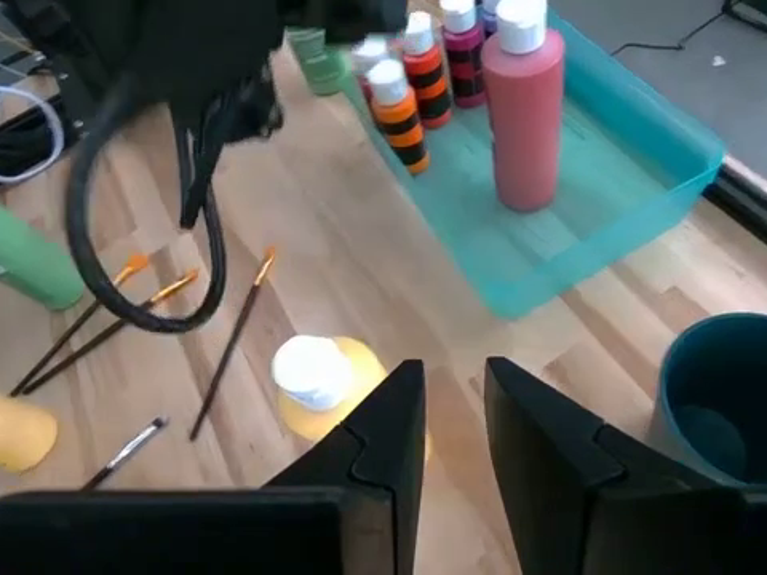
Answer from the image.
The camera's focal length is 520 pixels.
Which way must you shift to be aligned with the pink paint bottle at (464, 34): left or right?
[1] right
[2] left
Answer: 1
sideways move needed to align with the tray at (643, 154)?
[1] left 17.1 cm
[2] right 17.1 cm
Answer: 2
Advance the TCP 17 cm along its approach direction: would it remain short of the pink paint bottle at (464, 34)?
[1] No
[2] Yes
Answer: 2
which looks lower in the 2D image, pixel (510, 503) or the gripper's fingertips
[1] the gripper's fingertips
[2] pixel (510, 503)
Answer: 2
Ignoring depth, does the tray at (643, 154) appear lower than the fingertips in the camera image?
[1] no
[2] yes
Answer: 1
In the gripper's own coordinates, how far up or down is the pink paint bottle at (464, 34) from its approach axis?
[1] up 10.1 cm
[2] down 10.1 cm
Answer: 1
